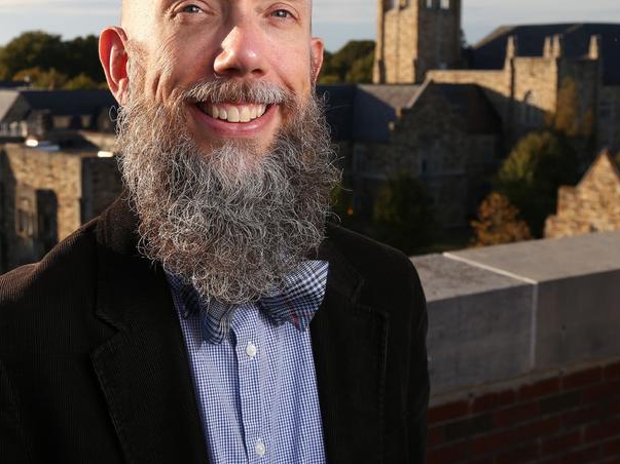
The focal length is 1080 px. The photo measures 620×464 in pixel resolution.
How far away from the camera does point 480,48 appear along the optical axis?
3142 inches

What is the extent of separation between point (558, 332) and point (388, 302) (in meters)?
1.80

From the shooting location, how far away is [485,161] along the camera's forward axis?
2388 inches

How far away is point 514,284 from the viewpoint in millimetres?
3621

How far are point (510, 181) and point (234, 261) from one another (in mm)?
49894

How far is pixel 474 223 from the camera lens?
1768 inches

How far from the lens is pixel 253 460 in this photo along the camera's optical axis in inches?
71.9

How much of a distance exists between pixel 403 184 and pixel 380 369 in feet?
138

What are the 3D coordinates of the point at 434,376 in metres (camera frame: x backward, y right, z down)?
(-3.39, 0.39, 0.45)

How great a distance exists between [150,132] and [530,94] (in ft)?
208

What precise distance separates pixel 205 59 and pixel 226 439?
65 cm

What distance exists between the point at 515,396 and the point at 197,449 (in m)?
2.14

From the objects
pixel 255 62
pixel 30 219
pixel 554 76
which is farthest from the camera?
pixel 554 76

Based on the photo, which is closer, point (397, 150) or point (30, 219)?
point (30, 219)

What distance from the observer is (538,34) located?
77923 mm

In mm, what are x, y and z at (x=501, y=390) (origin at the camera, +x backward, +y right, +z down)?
(-3673, 643, 536)

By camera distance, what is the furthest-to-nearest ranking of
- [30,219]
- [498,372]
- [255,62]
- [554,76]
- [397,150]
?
[554,76] → [397,150] → [30,219] → [498,372] → [255,62]

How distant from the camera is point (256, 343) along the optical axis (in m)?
1.89

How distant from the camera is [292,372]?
6.40ft

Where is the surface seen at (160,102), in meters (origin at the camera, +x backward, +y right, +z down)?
(-1.88, -0.26, -0.23)

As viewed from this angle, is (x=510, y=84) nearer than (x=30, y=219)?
No

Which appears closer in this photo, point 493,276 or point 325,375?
point 325,375

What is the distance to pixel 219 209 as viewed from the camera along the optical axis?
1.88 m
